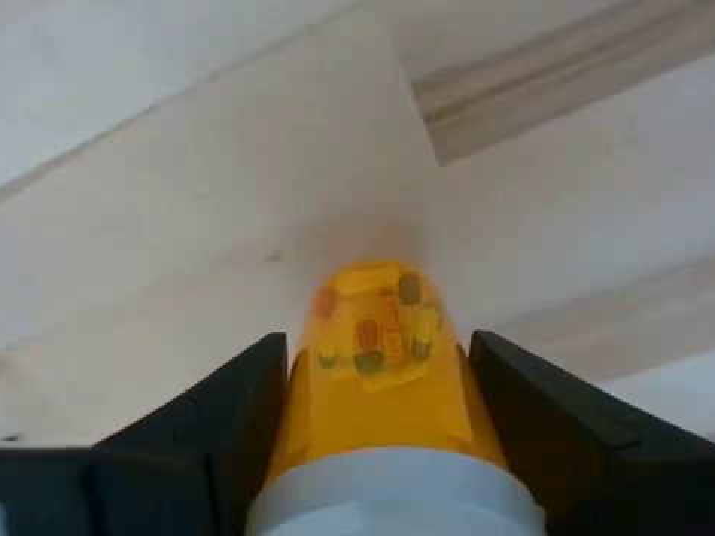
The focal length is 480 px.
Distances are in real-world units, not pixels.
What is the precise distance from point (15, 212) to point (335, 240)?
96 mm

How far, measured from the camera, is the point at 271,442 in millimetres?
90

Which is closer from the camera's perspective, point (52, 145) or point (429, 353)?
point (429, 353)

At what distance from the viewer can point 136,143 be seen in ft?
0.420

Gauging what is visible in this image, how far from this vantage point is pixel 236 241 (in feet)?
0.465

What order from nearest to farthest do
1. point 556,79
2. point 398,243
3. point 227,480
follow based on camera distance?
point 227,480, point 556,79, point 398,243

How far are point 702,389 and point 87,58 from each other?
0.213 metres

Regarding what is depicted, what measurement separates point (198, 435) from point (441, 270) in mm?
99

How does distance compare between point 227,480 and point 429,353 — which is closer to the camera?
point 227,480

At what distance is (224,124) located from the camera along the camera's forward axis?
4.93 inches

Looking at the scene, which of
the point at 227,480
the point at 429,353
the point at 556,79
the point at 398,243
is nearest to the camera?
the point at 227,480

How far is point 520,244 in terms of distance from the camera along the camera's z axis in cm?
14.2

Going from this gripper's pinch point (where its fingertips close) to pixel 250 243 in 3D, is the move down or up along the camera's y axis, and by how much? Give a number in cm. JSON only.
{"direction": "up", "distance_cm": 2.7}

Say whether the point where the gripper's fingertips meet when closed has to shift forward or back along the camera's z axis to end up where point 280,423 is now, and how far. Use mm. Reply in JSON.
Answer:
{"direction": "back", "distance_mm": 23}

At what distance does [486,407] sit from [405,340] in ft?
0.080

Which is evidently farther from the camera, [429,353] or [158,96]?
[158,96]

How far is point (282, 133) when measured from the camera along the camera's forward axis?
0.415ft

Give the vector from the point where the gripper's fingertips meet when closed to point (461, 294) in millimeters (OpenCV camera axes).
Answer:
(27, -11, 40)

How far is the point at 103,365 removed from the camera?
165 millimetres

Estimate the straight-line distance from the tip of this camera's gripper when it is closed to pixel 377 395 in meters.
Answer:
0.035

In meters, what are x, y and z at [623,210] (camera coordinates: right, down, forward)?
(0.074, -0.016, 0.137)

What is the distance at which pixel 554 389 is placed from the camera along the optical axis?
0.077m

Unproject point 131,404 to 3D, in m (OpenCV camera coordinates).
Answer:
(-0.084, 0.051, 0.174)

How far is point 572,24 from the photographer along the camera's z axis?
11.4cm

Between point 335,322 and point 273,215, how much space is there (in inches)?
2.13

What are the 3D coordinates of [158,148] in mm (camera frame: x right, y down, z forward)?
(-54, -33, 128)

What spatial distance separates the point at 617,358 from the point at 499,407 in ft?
0.299
